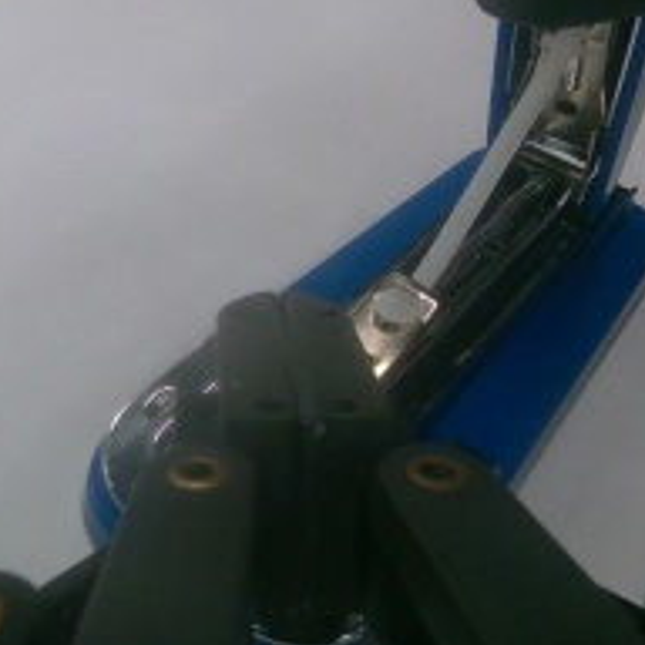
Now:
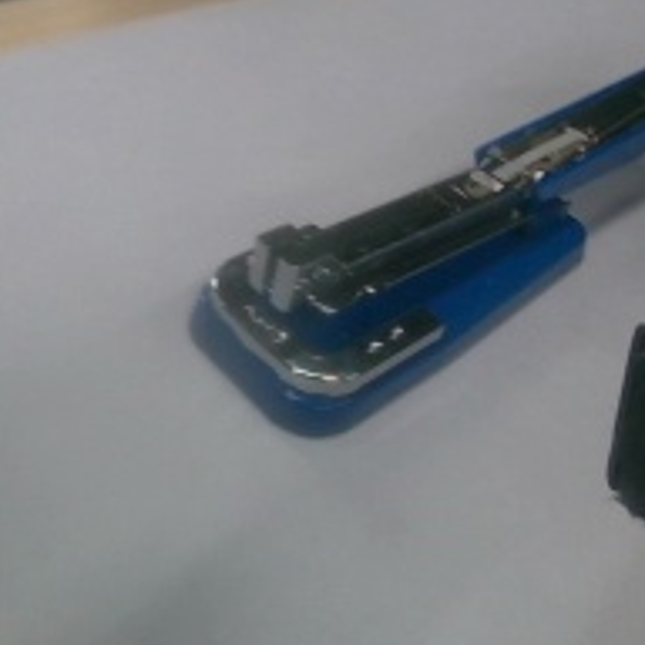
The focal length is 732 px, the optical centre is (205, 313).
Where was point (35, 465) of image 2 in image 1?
out of view
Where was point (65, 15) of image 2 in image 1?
out of view
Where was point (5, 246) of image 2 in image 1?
out of view
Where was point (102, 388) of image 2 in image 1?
out of view
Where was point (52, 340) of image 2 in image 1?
out of view
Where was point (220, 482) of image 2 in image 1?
out of view
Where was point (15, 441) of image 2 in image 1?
out of view
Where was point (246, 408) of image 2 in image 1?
out of view
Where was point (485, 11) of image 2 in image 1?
out of view
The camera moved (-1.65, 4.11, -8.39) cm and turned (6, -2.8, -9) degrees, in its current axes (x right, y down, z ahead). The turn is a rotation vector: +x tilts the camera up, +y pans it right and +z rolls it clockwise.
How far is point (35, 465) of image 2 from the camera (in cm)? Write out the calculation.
In image 1: out of view, so can't triangulate
Estimated depth ~ 17.5 cm
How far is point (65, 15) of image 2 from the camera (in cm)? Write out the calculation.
In image 1: out of view, so can't triangulate
Estimated depth ~ 41.5 cm
